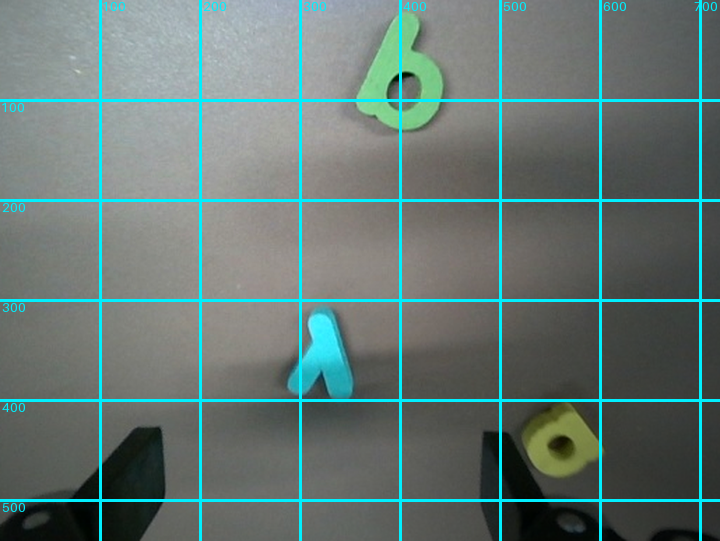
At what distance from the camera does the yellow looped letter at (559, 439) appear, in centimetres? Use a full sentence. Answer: The distance from the camera to the yellow looped letter at (559, 439) is 21.1cm.
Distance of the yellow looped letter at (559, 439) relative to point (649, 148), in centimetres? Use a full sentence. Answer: The vector from point (649, 148) to the yellow looped letter at (559, 439) has a length of 11.3cm.
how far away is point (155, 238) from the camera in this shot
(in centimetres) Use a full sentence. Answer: Measured from the camera, point (155, 238) is 18.9cm away.
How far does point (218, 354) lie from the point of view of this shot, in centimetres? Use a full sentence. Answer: Point (218, 354) has a depth from the camera of 20.3cm.
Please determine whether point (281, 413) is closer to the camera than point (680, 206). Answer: No.
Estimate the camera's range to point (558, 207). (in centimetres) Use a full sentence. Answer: Seen from the camera, point (558, 207) lies at a depth of 18.3cm.
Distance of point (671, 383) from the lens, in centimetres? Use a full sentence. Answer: Point (671, 383) appears at a camera distance of 20.3cm.
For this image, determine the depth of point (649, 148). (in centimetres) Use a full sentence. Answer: The distance from the camera to point (649, 148) is 17.6cm.
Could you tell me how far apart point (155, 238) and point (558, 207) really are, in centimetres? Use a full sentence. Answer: A straight line from point (155, 238) to point (558, 207) would be 14.0cm long.
